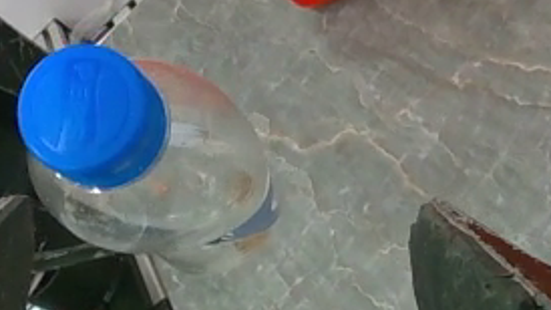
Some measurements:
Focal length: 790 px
(1) Turning the camera which way, right or left, would succeed in moving the blue cap at (89, 111) toward the centre of the frame?
Solution: Left
(2) If you cropped rows off the top of the photo one at a time, which of the blue-labelled bottle at (147, 162) or the blue cap at (89, 111) would disappear first?
Solution: The blue cap
(3) In a selfie-style mirrored version of this photo, is the blue-labelled bottle at (147, 162) on the left side?
Solution: No
